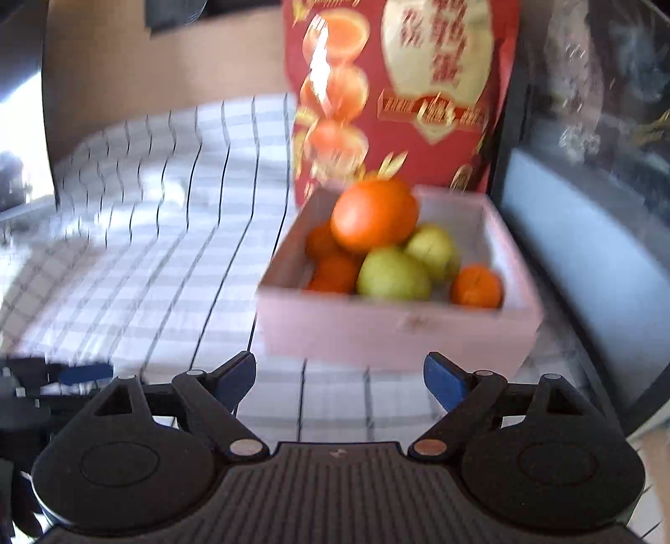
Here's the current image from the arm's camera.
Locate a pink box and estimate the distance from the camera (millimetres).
<394, 327>, 201 mm
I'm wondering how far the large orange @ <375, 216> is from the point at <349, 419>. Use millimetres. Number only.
162
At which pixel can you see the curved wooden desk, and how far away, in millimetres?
curved wooden desk not visible
